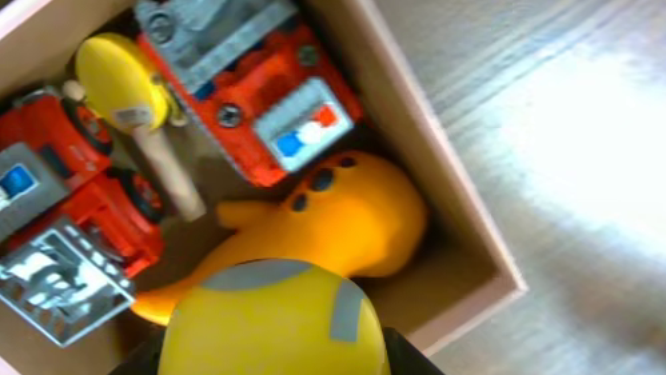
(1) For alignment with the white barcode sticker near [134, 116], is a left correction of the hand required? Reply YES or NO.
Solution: YES
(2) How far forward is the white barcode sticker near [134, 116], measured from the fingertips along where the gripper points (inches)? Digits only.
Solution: 5.3
